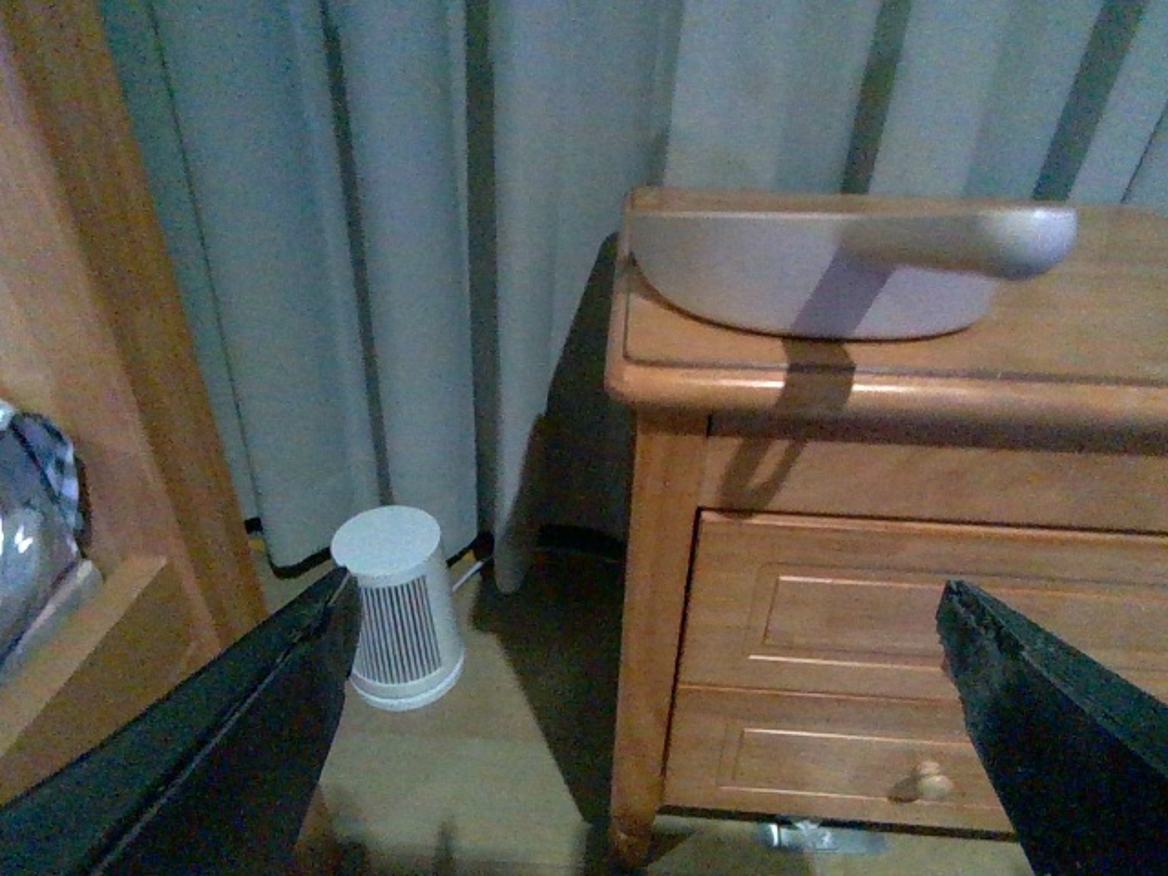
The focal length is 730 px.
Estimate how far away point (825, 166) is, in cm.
65.7
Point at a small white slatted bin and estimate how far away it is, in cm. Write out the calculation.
Location: (400, 604)
Endpoints: (383, 508), (415, 706)
Size in pixels = √((415 - 383)² + (706 - 508)²) = 201 px
Actual size ≈ 21.8 cm
Distance from the camera = focal length × actual size / size in pixels = 730 × 21.8 / 201 = 79.2 cm
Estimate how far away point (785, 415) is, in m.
0.358
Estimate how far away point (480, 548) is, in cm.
100.1
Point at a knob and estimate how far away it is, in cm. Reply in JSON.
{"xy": [929, 785], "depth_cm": 51.6}
